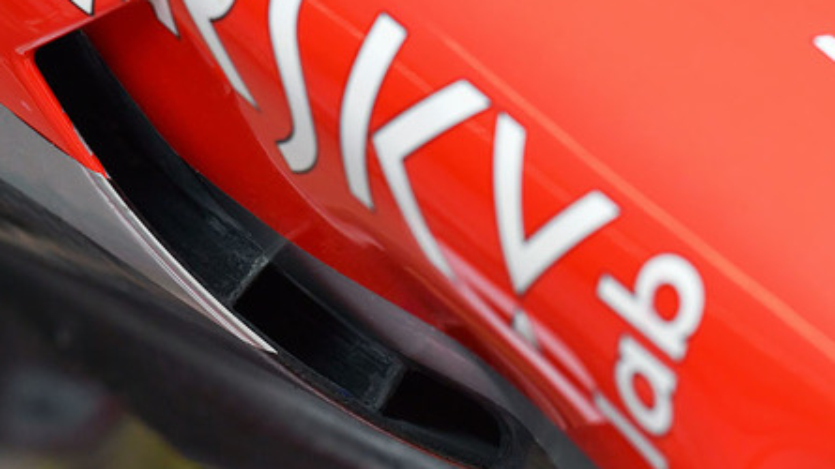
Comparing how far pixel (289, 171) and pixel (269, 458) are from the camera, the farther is pixel (269, 458).
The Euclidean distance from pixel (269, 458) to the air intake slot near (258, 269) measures 10 inches.
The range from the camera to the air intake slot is 28 inches.
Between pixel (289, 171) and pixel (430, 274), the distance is 2 inches.
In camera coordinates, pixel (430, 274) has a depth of 26 inches.
